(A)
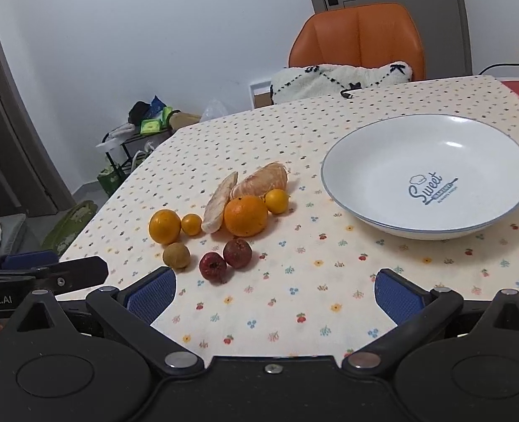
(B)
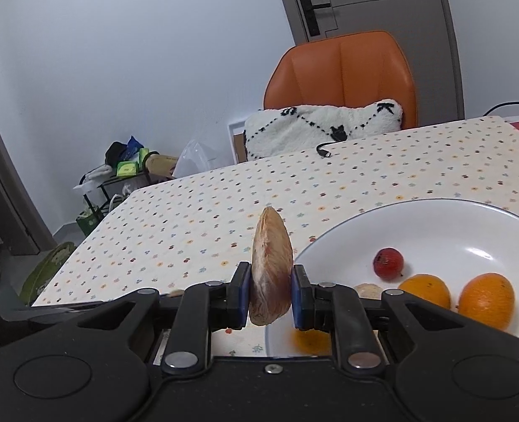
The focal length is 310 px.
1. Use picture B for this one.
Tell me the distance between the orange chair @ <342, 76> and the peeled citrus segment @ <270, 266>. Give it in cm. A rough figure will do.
87 centimetres
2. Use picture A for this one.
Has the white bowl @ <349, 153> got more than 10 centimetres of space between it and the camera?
Yes
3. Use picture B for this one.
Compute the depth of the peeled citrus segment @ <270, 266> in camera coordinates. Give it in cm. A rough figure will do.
12 centimetres
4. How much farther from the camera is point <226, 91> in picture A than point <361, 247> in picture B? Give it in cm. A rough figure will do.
160 centimetres
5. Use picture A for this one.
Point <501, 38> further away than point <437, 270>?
Yes
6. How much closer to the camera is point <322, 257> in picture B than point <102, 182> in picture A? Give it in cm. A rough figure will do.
194 centimetres
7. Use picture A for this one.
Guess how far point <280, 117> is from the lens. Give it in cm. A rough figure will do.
55 centimetres
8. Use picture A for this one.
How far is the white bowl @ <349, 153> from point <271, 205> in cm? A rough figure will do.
10 centimetres
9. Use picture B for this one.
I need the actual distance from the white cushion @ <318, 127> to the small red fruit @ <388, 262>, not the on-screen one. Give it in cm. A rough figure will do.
64 centimetres
